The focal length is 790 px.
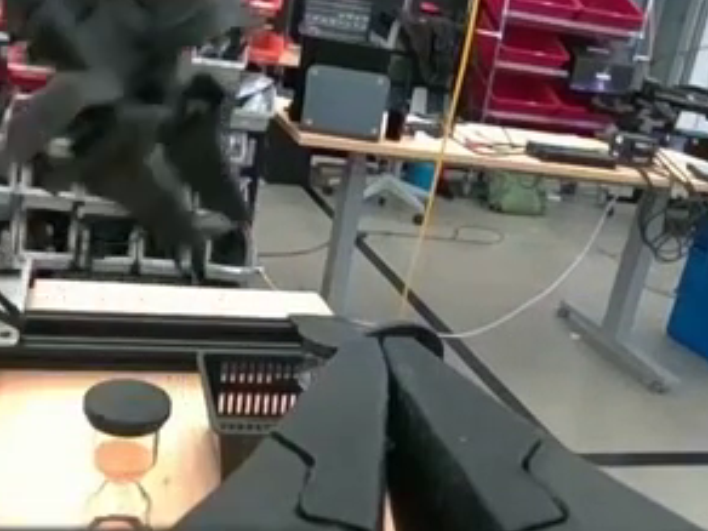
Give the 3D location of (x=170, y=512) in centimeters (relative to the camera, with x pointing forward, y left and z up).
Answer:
(48.5, 11.5, -15.3)

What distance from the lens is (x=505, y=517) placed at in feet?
0.201

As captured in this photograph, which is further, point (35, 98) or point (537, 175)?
point (537, 175)

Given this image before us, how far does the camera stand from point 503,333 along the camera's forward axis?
10.375ft

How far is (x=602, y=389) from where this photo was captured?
9.347ft

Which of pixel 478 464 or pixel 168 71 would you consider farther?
pixel 168 71

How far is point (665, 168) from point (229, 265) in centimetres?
151.3

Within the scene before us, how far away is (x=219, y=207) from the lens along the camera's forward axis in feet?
1.550

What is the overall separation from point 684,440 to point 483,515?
2784 millimetres

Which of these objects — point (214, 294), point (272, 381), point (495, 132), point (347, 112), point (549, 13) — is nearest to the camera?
point (272, 381)

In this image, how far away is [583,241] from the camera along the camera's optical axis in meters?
4.552

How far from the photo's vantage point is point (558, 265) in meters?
4.063

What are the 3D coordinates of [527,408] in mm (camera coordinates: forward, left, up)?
(2609, -556, -463)

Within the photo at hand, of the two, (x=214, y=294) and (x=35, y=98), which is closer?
(x=35, y=98)

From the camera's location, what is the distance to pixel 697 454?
8.247 feet

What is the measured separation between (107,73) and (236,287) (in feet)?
6.436

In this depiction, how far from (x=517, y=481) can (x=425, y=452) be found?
0.048 ft

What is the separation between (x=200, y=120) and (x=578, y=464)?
0.419m

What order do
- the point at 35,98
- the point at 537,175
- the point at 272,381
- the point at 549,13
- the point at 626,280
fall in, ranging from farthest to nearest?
the point at 549,13 > the point at 626,280 > the point at 537,175 > the point at 272,381 > the point at 35,98

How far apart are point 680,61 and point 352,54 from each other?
409.2 cm

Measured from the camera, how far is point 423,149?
2287mm

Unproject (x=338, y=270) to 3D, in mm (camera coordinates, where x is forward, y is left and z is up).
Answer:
(2766, 63, -15)

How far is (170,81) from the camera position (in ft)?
1.382
